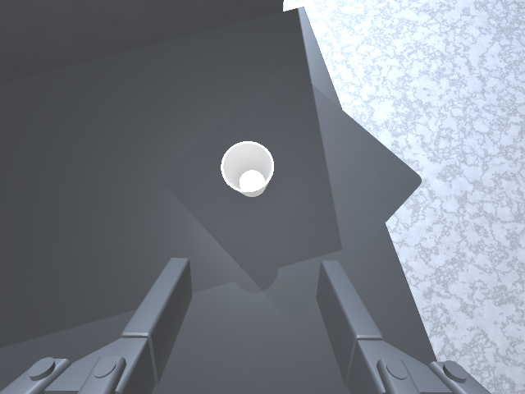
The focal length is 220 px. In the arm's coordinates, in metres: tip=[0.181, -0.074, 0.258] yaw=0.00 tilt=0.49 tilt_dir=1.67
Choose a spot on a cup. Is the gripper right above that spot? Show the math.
Cup: at (248, 167)
Going straight down, the gripper lands at: (264, 249)
Error right in the image ≈ -0.032 m
Error up in the image ≈ 0.142 m
Image right, in the arm's axes = (cos(yaw), sin(yaw)) = (cos(0.00), sin(0.00)) = (1.000, 0.000)
Image up, in the arm's axes = (-sin(yaw), cos(yaw)) = (0.000, 1.000)
Move = error right × image right + error up × image up = -0.032 × (1.000, 0.000) + 0.142 × (0.000, 1.000) = (-0.032, 0.142) m
New position = tip + move = (0.181, -0.074) + (-0.032, 0.142) = (0.149, 0.068) m
Distance to move = √((-0.032)² + 0.142²) = 0.146 m
Lined up (within 0.02 m)? 0.146 ≥ 0.02, so no
